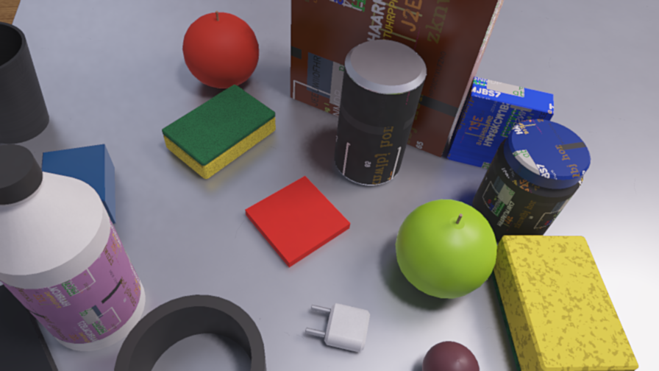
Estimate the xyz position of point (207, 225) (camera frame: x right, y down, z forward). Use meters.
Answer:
(-0.107, 0.035, 0.435)

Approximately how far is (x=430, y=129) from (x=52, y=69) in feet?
1.35

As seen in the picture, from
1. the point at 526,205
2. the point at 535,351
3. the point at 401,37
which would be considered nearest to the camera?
the point at 535,351

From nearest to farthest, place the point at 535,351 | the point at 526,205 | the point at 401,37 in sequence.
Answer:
the point at 535,351, the point at 526,205, the point at 401,37

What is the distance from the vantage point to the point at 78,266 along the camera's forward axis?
11.32 inches

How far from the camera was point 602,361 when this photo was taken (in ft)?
1.12

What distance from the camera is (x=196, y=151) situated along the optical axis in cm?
45.4

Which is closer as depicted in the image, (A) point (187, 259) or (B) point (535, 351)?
(B) point (535, 351)

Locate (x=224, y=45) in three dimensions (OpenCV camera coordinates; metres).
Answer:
(-0.103, -0.138, 0.491)

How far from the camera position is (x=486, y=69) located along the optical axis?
23.56 inches

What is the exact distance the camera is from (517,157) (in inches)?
15.02

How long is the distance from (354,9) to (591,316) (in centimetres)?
30.5

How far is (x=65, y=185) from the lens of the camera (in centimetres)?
28.5

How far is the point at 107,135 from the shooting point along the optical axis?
49.2cm

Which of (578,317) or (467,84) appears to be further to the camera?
(467,84)

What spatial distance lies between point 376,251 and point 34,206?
10.30 inches

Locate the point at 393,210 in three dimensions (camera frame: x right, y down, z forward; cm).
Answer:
(5.9, 2.3, 45.9)

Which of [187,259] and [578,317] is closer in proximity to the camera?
[578,317]

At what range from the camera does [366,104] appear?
0.40 metres

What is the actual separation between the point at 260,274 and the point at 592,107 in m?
0.42

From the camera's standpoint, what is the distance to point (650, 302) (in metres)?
0.42

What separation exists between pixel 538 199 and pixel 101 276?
0.32m

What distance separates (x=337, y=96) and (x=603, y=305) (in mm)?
300
